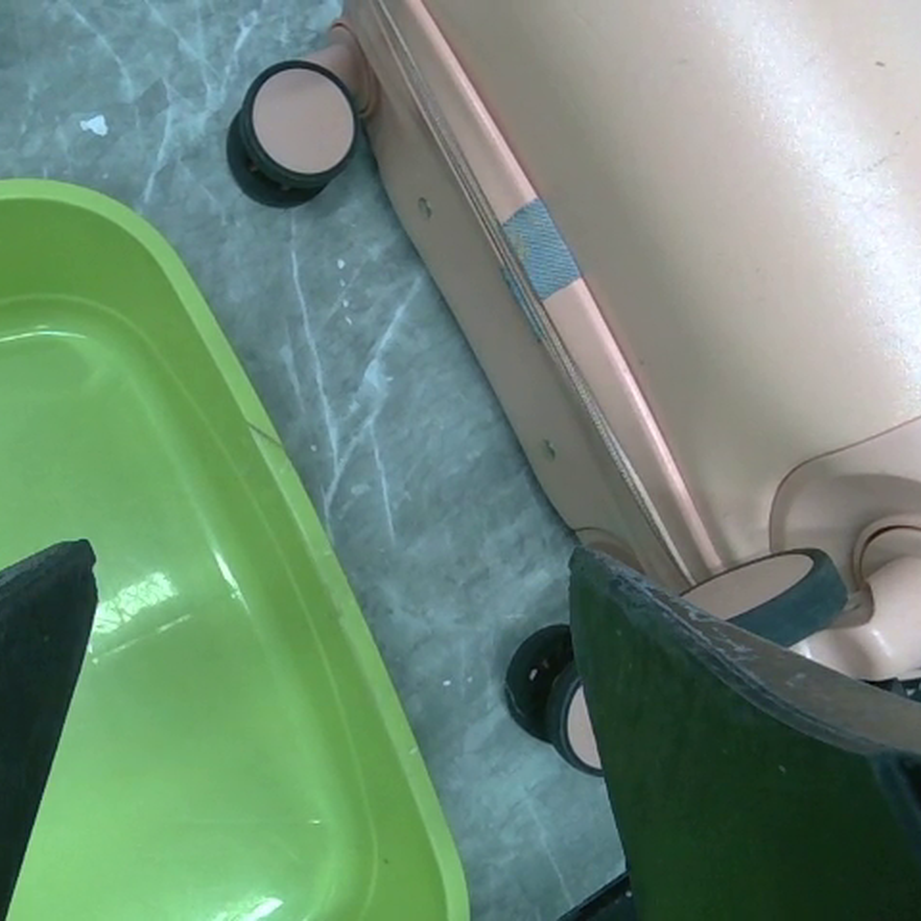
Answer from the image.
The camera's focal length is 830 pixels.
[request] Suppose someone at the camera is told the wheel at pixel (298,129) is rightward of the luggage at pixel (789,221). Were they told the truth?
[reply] no
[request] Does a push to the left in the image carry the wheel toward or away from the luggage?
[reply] away from
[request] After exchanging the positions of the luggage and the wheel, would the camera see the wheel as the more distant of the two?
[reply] no
